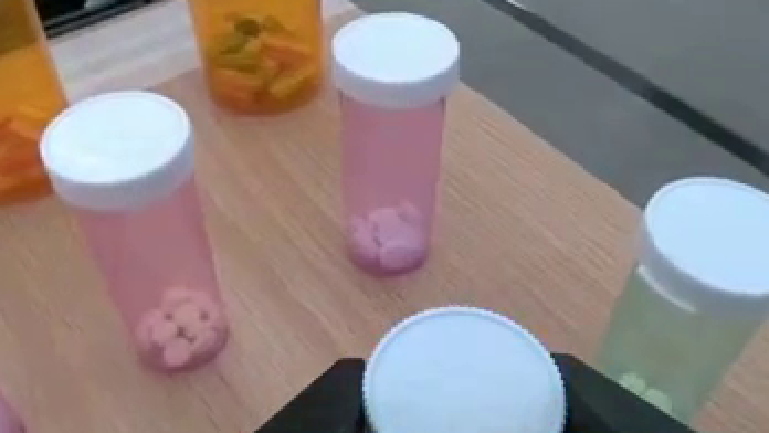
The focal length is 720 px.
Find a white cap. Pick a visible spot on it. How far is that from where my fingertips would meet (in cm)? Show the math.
Where the fingertips would meet: pixel (449, 389), depth: about 10.9 cm
White cap: pixel (465, 396), depth: about 9.0 cm
Forward = object depth - fingertip depth = 9.0 - 10.9 = -1.9 cm
Right of the fingertips: about 0.0 cm
Down from the fingertips: about -0.2 cm
Distance = sqrt(forward^2 + right^2 + down^2) = sqrt((-1.9)^2 + 0.0^2 + (-0.2)^2) = 1.9 cm
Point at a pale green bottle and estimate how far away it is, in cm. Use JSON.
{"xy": [703, 297], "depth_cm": 10.9}
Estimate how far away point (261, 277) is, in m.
0.186
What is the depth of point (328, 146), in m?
0.219
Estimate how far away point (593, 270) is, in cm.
18.8
